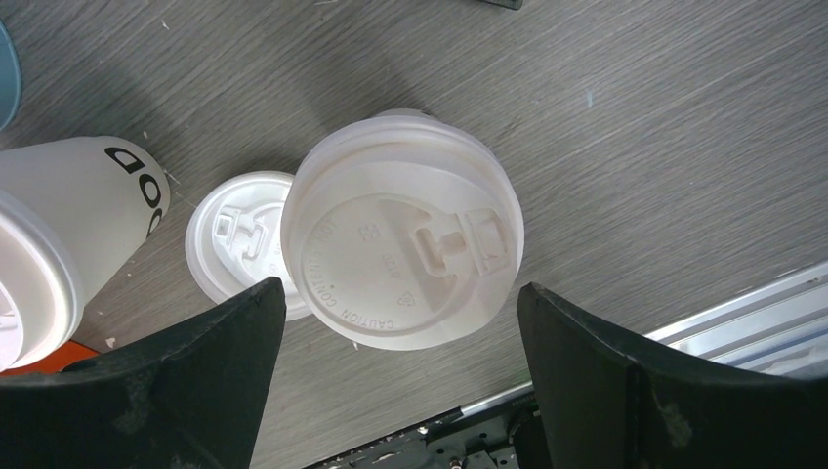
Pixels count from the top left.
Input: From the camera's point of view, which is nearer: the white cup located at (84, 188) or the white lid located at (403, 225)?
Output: The white lid, I think.
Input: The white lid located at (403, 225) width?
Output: 82 millimeters
